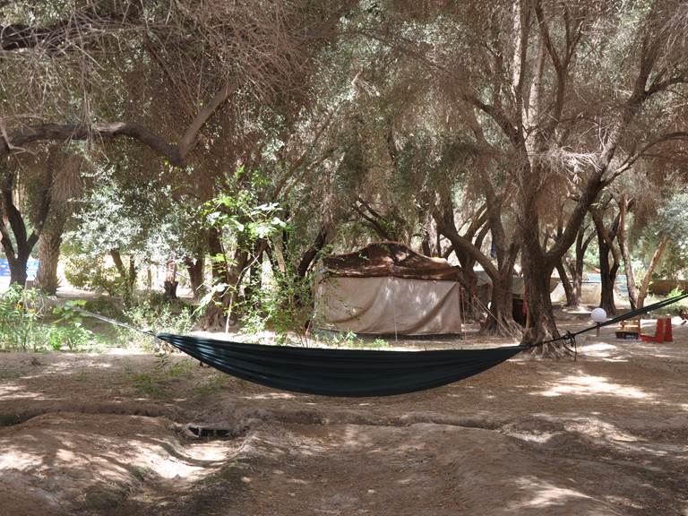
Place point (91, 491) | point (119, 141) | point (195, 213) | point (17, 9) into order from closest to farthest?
point (91, 491) < point (17, 9) < point (119, 141) < point (195, 213)

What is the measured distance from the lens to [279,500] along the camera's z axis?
4180 mm

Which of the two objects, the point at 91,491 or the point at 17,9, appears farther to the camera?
the point at 17,9

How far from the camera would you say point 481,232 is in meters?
16.7

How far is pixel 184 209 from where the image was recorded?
11.9 metres

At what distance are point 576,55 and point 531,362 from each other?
4037 mm

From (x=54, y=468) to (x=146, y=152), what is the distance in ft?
12.8

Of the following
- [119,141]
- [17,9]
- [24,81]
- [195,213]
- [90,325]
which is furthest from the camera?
[90,325]

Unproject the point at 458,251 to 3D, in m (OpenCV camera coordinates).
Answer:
(2.34, -0.14, 15.56)

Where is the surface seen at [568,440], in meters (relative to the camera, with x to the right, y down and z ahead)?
(1.67, 1.35, 5.65)

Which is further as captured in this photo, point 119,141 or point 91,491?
point 119,141

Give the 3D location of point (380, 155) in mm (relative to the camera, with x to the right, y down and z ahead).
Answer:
(565, -1597, 11836)

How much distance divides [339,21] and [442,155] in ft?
11.9

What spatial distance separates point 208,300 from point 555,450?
3.41 meters

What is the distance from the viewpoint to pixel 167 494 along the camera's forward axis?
4.14 metres

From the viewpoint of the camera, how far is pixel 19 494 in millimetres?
3543

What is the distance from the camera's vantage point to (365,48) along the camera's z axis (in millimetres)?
9859

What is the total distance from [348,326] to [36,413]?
312 inches

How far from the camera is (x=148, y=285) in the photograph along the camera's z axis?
70.8ft

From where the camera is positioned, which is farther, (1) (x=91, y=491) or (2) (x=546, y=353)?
(2) (x=546, y=353)

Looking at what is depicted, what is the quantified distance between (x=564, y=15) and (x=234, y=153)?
385 centimetres

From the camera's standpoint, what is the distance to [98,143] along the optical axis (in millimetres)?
6367

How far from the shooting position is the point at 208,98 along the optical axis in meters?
5.86
